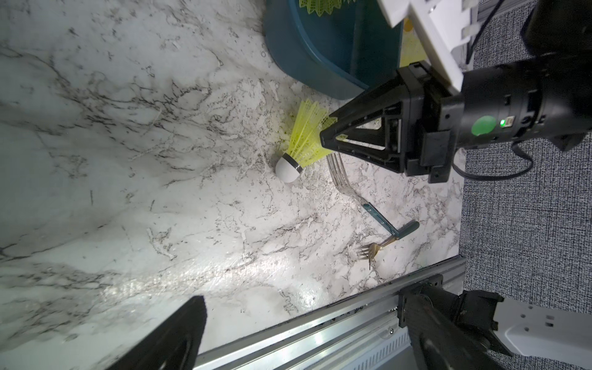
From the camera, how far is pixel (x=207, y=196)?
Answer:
7.5 inches
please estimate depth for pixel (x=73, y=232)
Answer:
5.5 inches
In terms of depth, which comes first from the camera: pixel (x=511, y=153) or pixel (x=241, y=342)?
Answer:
pixel (x=241, y=342)
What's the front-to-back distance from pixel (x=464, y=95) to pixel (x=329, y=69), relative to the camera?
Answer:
1.6 inches
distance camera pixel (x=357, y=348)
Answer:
13.1 inches
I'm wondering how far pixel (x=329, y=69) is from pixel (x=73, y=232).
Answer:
9.0 inches
